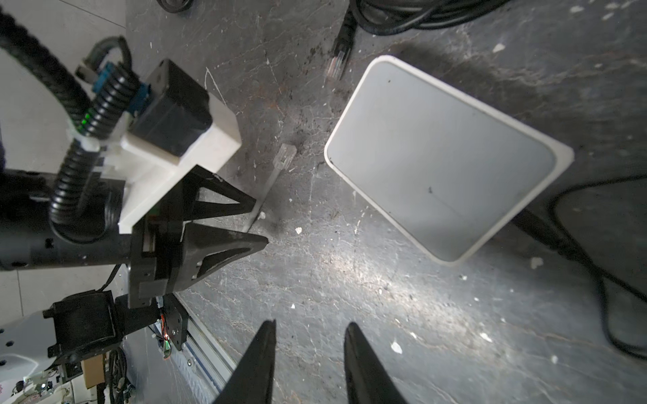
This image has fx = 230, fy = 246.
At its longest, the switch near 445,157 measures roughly 10.3 centimetres.
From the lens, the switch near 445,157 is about 11.4 centimetres away.
